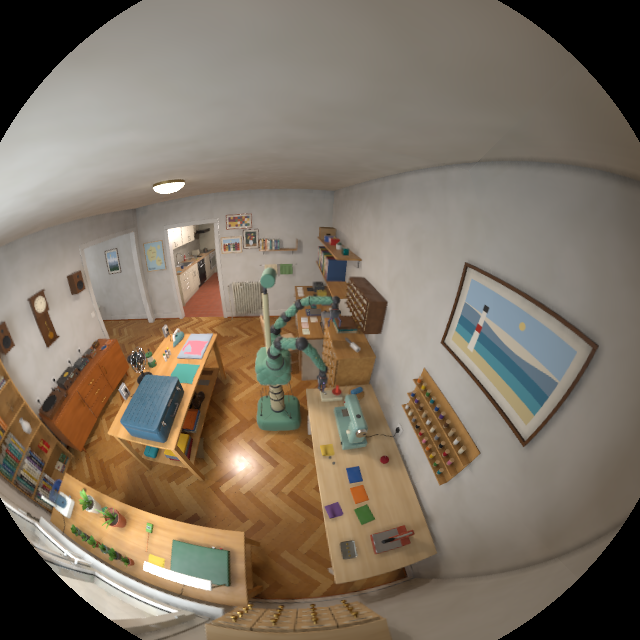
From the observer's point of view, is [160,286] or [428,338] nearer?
[428,338]

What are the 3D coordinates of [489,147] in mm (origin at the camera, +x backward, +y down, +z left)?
(-457, -634, -623)

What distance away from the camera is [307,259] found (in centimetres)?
429.9

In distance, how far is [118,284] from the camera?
376.9 cm

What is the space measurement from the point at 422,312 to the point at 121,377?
162.50 inches

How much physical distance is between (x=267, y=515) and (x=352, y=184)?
3874 mm

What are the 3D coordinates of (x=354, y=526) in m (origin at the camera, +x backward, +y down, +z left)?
(-0.941, 1.295, -0.216)

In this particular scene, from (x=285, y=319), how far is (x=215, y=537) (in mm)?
1879

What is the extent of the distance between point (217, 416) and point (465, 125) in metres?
3.269

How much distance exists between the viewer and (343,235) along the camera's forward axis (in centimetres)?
320.3

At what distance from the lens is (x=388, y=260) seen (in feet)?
5.787

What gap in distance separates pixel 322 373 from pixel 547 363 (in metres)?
1.563

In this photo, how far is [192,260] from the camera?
575.2cm

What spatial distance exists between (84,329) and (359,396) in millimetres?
4105

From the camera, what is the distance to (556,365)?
0.411 meters

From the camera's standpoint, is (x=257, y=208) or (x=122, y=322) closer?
(x=257, y=208)

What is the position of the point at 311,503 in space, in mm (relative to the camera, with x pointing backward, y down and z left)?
(-1608, 1766, 82)

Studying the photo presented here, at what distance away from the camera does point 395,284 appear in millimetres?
1666

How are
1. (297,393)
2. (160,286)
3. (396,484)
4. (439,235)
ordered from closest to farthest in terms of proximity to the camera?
1. (439,235)
2. (396,484)
3. (297,393)
4. (160,286)

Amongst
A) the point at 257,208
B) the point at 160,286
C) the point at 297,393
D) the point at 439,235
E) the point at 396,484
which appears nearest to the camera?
the point at 439,235

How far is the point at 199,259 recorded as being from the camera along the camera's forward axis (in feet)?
19.128

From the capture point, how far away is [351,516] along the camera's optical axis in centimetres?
100.6
